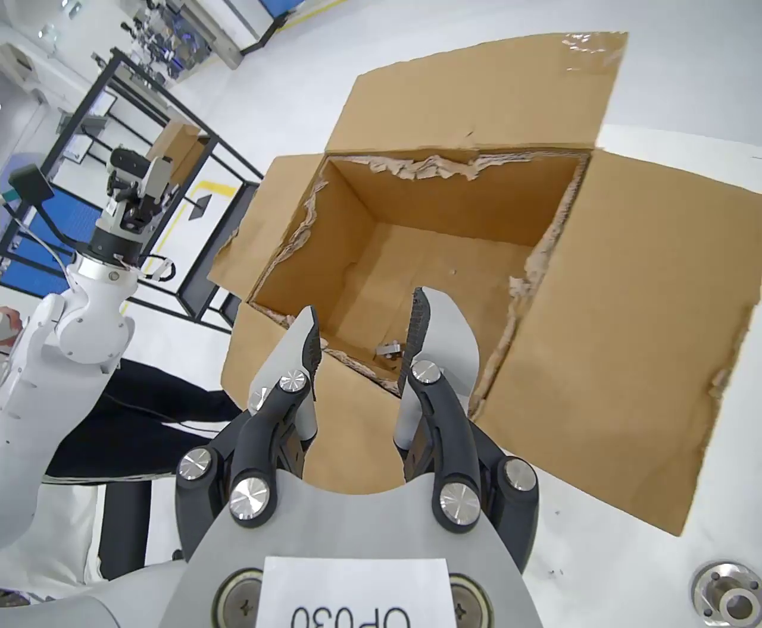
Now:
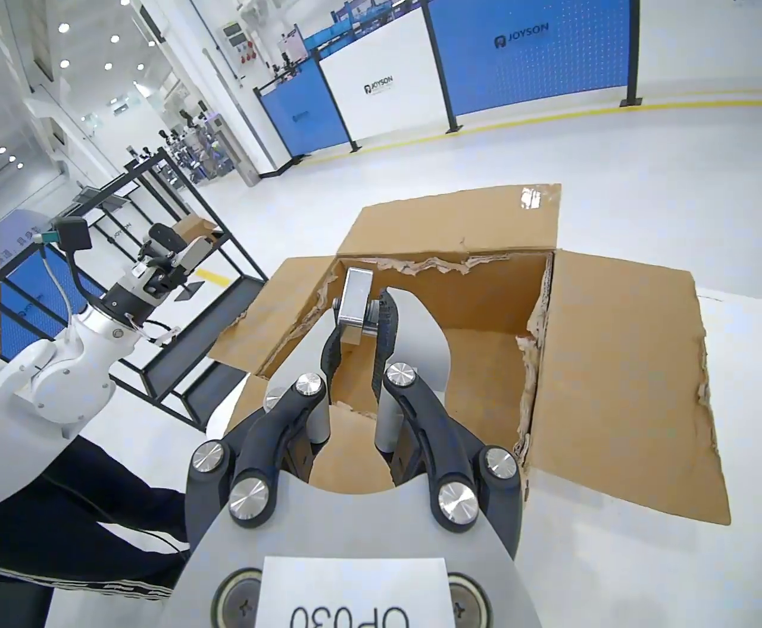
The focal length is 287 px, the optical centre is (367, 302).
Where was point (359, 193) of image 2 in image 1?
[358, 56]
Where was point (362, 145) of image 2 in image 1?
out of view
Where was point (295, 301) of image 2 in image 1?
[280, 215]
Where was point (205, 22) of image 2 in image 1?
out of view
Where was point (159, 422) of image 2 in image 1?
[205, 336]
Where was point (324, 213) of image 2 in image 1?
[320, 91]
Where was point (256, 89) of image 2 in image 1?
out of view
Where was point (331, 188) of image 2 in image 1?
[324, 55]
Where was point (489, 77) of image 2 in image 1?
out of view
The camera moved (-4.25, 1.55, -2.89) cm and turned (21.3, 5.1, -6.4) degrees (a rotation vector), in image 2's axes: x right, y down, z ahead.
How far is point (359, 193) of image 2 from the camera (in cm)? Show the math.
In image 1: (358, 56)
Lens distortion: too large to triangulate
Estimated depth: about 276.9 cm
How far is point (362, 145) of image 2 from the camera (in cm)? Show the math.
In image 1: out of view, so can't triangulate
Estimated depth: about 380.6 cm
